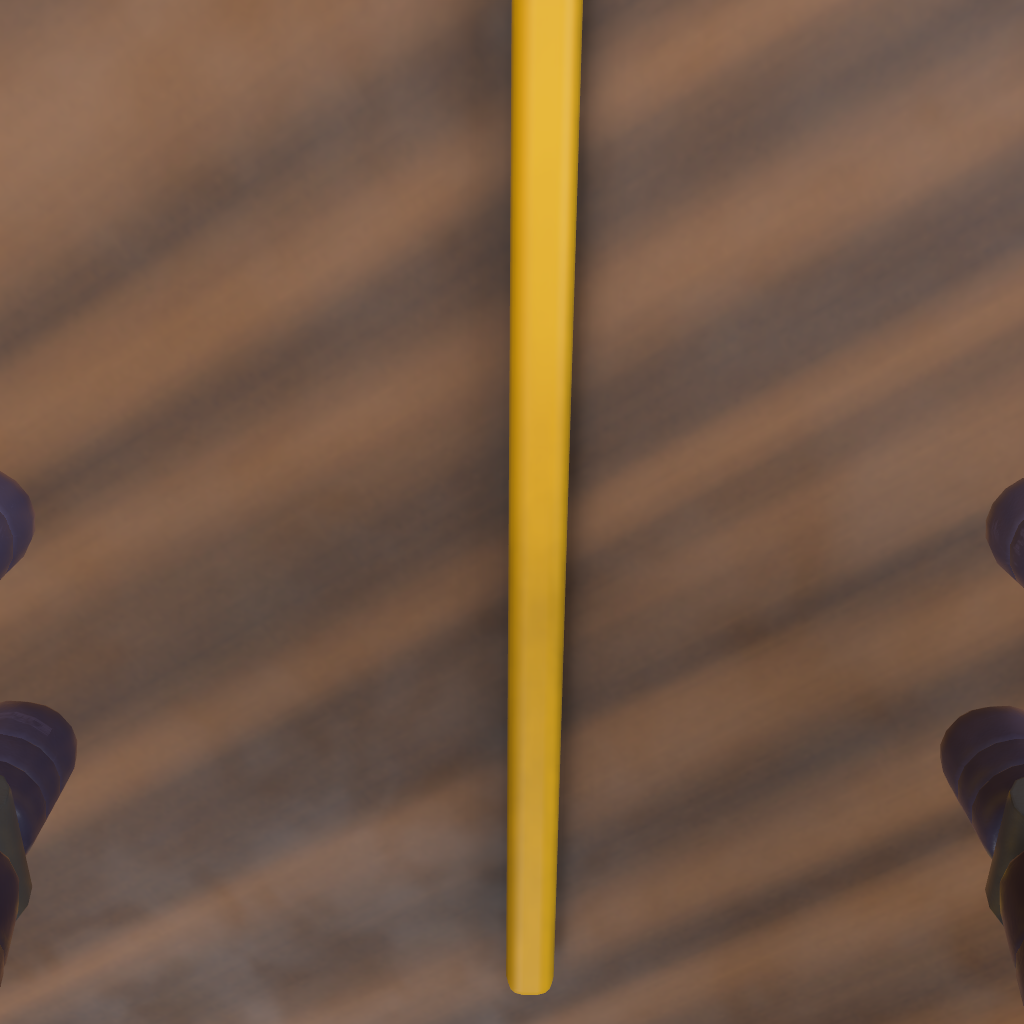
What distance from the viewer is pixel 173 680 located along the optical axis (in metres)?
0.23

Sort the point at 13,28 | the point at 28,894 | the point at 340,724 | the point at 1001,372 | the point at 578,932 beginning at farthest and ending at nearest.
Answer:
the point at 578,932
the point at 340,724
the point at 1001,372
the point at 13,28
the point at 28,894

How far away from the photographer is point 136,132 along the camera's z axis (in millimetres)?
188

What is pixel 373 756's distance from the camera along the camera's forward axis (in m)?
0.24

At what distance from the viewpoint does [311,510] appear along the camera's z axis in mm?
217

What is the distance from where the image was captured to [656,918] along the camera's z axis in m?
0.26

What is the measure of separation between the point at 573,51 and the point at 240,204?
7.8 cm

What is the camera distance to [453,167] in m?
0.19

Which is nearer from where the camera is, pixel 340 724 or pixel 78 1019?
pixel 340 724

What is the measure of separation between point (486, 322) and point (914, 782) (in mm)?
174

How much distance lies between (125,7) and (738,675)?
210 mm

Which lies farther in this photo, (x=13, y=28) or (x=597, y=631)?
(x=597, y=631)

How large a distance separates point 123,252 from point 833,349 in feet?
0.54

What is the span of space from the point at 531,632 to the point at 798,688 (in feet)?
0.25

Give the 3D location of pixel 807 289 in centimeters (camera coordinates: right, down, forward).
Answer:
(6.7, -5.1, 19.9)

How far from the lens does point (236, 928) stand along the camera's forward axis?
0.858 ft

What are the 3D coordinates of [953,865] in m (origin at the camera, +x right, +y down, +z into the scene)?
(0.128, 0.103, 0.255)

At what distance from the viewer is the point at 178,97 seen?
18.5 centimetres

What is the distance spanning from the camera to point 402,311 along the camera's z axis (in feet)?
0.66

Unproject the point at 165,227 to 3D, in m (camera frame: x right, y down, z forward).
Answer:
(-0.077, -0.063, 0.194)

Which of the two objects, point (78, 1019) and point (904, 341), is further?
point (78, 1019)

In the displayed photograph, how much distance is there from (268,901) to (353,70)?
0.22 m

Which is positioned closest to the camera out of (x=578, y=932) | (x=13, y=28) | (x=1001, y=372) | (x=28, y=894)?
(x=28, y=894)
